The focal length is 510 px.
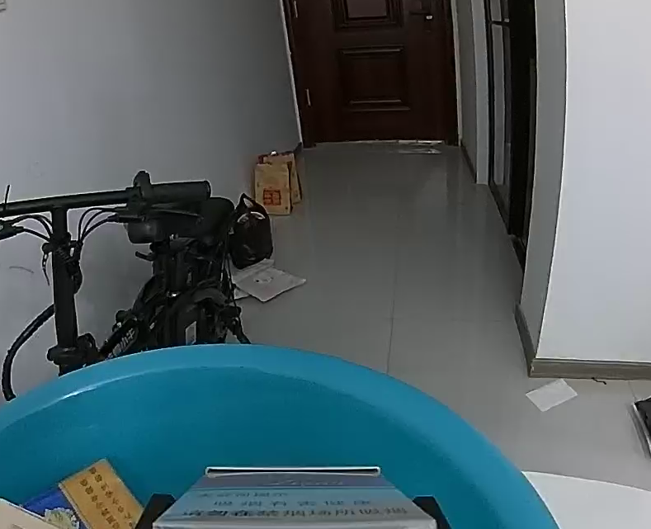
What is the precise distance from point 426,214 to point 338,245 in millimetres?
559

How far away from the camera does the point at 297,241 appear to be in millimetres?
2409

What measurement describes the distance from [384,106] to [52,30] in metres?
2.933

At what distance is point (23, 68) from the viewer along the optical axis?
1039 millimetres

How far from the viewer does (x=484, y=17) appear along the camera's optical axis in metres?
2.528

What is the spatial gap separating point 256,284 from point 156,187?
50.79 inches

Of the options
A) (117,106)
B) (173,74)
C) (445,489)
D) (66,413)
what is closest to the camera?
(445,489)

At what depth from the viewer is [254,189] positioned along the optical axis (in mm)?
2763

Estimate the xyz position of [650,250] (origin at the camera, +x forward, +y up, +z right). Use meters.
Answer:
(1.197, 0.087, 0.890)

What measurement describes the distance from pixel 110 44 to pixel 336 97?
255.6 centimetres

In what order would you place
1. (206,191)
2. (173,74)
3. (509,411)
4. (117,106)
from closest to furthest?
(206,191), (509,411), (117,106), (173,74)

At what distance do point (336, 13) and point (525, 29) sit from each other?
6.609 feet

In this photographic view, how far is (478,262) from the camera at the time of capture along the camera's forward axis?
2.108 meters

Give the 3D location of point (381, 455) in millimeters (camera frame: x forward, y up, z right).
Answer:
(232, -91, 28)

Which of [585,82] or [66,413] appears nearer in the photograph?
[66,413]

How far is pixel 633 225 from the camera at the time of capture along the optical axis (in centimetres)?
118.1

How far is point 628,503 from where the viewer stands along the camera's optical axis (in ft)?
0.866

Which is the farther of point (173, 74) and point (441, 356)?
point (173, 74)

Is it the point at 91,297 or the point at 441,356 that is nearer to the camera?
the point at 91,297

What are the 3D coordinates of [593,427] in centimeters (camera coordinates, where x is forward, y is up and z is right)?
(121.6, -41.0, 75.4)

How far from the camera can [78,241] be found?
705 mm

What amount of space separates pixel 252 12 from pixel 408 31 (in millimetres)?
1216

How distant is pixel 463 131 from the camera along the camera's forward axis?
3.537 m
